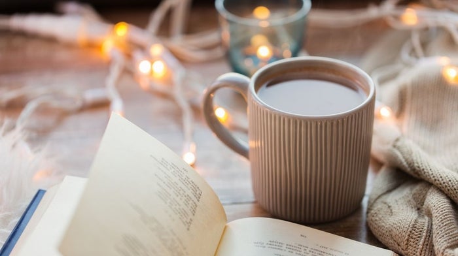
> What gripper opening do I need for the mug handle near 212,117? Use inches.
Approx. 1.3 in
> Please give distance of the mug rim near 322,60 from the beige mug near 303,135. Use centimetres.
Approx. 7.3 cm
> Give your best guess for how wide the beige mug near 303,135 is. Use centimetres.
Approx. 9.3 cm
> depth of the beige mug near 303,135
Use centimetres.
Approx. 57.5 cm
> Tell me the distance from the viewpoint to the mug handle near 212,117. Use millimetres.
Approx. 638 mm
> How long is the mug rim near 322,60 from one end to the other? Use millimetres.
Approx. 84 mm
